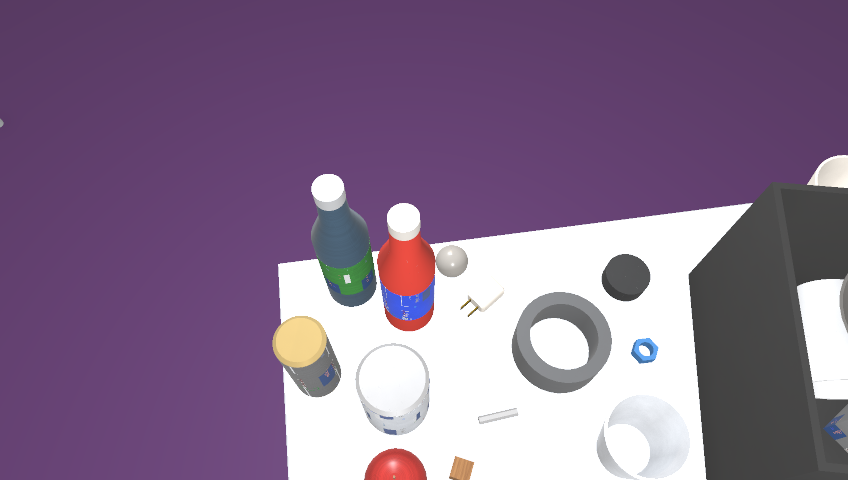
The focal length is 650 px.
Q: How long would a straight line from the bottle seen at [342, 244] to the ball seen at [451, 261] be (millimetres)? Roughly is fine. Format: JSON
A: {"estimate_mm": 169}
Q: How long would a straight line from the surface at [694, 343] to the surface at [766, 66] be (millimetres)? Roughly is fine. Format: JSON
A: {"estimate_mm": 1643}
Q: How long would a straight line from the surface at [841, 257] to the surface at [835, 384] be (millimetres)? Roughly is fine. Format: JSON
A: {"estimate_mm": 141}
